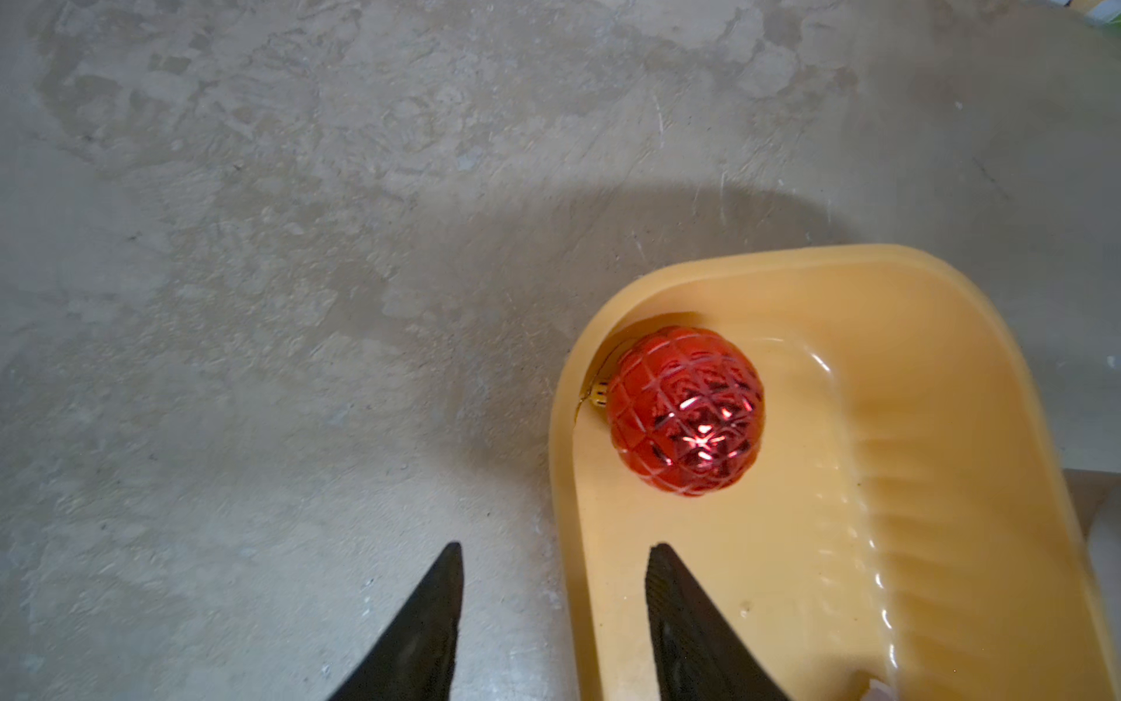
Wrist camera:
**Question:** How far off is the yellow tray at pixel (889, 556) from the faceted red ornament at pixel (683, 388)? I need it in cm.
**Answer:** 14 cm

**Question:** gripper aperture needed for the faceted red ornament? I need it in cm.
**Answer:** 5 cm

**Question:** The faceted red ornament vs the yellow tray, which is nearer the lens?
**Answer:** The faceted red ornament

